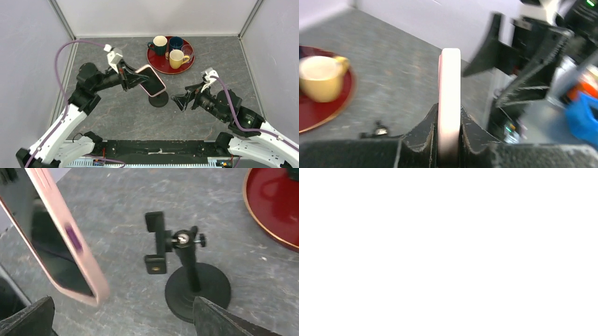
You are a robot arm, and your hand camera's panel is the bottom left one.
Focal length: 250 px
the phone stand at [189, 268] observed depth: 0.34 meters
